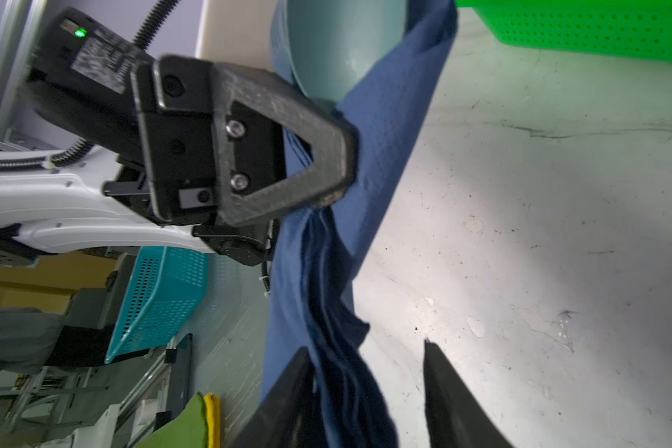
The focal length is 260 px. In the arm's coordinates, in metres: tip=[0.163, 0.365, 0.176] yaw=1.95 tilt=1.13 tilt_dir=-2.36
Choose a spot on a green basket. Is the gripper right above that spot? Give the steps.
Green basket: pixel (622, 25)
Spot straight below the gripper: (361, 357)
Error right in the image ≈ 0.147 m
Error up in the image ≈ 0.190 m
Image right, in the arm's axes = (cos(yaw), sin(yaw)) = (cos(1.95), sin(1.95)) = (-0.370, 0.929)
Image up, in the arm's axes = (-sin(yaw), cos(yaw)) = (-0.929, -0.370)
Move = error right · image right + error up · image up = 0.147 · (-0.370, 0.929) + 0.190 · (-0.929, -0.370) = (-0.231, 0.066) m
Target = tip + move = (0.163, 0.365) + (-0.231, 0.066) = (-0.068, 0.431) m
Length of the move = √((-0.231)² + 0.066²) = 0.240 m
Lined up (within 0.02 m)? 0.240 ≥ 0.02, so no
